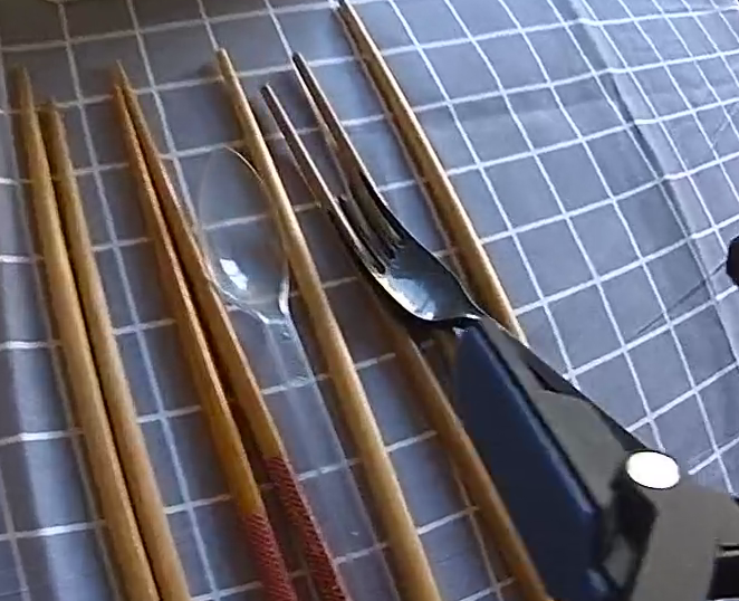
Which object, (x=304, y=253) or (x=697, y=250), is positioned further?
(x=697, y=250)

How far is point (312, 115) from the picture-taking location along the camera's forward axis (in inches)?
9.21

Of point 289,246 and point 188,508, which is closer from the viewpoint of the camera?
point 188,508

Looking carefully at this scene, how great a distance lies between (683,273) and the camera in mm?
260

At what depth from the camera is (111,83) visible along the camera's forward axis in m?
0.216

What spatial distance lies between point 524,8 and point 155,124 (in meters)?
0.172

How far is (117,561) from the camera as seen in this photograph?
172mm

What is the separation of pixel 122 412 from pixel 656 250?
0.204 metres

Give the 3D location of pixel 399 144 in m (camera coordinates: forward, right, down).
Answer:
(0.241, 0.011, -0.055)

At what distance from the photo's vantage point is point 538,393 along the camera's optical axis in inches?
3.69

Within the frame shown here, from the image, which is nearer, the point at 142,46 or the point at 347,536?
the point at 347,536

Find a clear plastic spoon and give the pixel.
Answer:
[249, 259]

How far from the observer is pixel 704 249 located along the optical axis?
26.8 centimetres

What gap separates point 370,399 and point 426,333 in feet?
0.092

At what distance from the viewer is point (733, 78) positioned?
31.5cm

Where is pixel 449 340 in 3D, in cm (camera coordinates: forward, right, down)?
(22.1, 2.6, 1.3)

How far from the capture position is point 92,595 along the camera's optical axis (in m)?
0.167

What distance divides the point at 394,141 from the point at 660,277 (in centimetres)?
11.9
